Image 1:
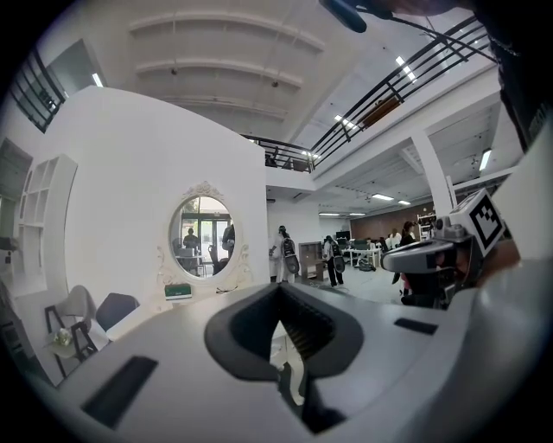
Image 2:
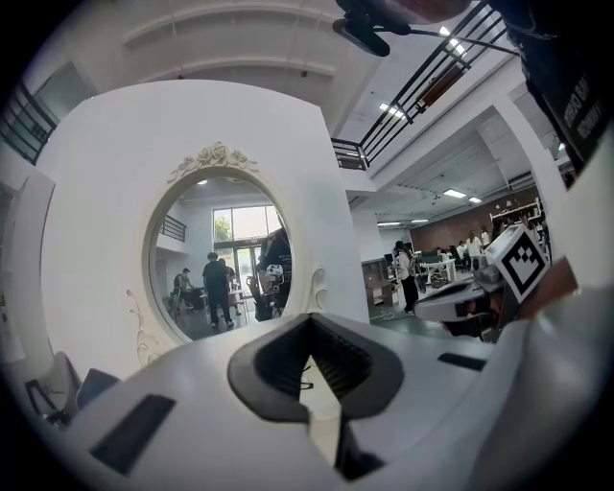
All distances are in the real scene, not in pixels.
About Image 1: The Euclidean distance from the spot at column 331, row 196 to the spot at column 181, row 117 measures 13 ft.
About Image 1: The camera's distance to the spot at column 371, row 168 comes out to 8 ft.
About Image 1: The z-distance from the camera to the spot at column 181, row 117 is 3 ft.
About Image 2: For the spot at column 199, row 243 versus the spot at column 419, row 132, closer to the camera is the spot at column 199, row 243.
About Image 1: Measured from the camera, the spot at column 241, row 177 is 3 ft away.
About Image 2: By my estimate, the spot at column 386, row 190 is 9 ft from the camera.
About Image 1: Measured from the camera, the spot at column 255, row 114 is 13 ft away.
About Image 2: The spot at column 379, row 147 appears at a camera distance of 8 ft.
